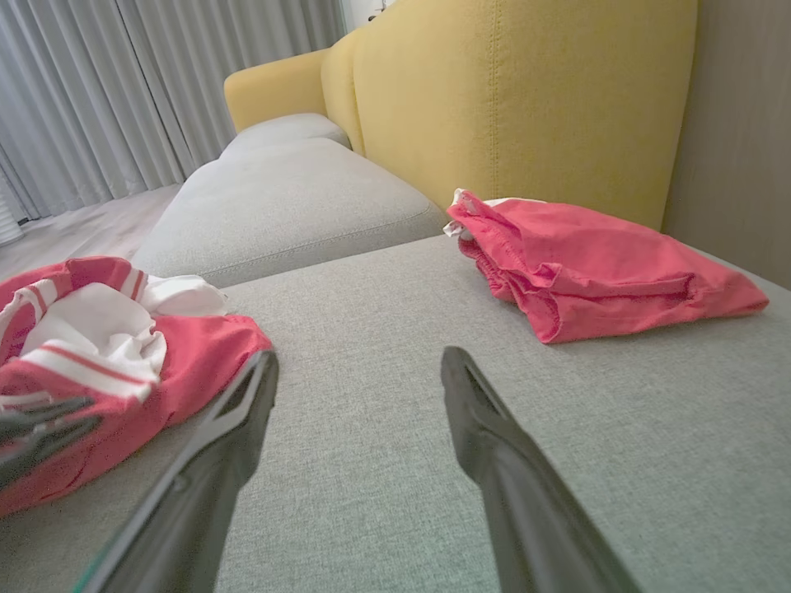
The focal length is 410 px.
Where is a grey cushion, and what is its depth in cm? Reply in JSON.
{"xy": [285, 207], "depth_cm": 70.9}
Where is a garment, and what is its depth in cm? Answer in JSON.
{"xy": [601, 277], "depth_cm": 25.2}
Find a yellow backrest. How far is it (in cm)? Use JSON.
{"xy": [520, 97], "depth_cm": 51.3}
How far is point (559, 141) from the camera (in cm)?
54.0
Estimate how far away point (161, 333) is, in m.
0.26
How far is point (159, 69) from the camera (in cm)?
306.0
